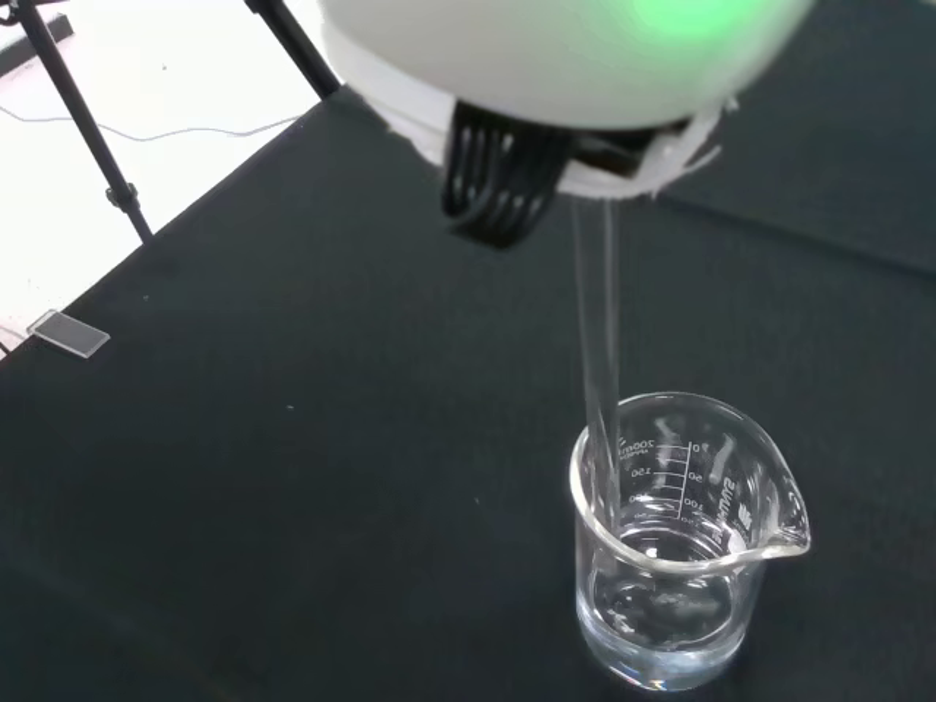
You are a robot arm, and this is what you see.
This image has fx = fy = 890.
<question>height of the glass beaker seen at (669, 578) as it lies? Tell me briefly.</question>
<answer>The glass beaker seen at (669, 578) rises 0.095 m from the work surface.</answer>
